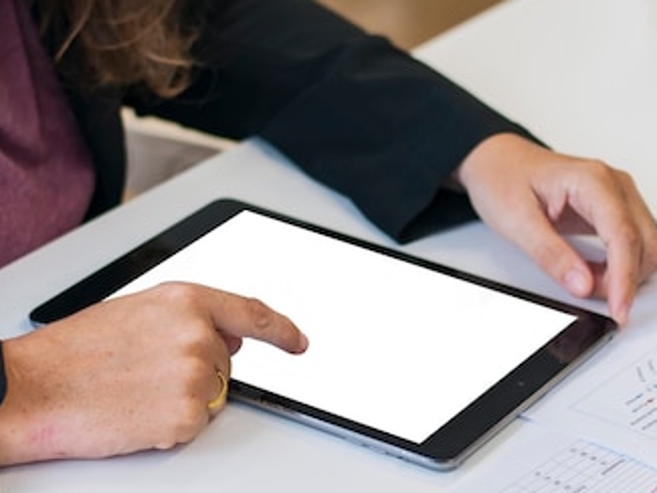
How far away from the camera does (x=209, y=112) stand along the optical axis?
126 centimetres

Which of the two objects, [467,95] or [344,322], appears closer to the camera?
[344,322]

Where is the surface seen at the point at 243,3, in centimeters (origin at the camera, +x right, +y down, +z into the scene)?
(-7, -19, 129)

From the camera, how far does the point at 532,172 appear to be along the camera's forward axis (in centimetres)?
105

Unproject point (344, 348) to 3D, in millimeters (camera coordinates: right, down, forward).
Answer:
(9, 57, 907)

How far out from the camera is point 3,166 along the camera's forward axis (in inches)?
46.2

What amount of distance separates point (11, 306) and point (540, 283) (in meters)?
0.32

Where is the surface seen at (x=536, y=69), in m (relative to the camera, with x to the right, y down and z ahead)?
(0.16, -0.14, 1.28)

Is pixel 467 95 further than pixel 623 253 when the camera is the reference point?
Yes

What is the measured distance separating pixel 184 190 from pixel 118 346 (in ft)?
0.87

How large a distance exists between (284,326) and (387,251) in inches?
6.0

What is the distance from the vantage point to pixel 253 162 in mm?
1158

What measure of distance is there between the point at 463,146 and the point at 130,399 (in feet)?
1.17

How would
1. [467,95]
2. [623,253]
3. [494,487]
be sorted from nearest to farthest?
1. [494,487]
2. [623,253]
3. [467,95]

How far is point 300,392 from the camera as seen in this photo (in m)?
0.87

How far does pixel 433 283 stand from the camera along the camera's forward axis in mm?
973

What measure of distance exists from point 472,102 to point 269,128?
0.15m

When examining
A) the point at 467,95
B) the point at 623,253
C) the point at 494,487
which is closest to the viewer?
the point at 494,487

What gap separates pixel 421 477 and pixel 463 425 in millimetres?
40

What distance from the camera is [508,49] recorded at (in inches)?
51.8

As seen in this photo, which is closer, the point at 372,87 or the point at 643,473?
the point at 643,473

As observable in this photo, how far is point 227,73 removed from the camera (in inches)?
49.0

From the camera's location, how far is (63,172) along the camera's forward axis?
1.25 meters
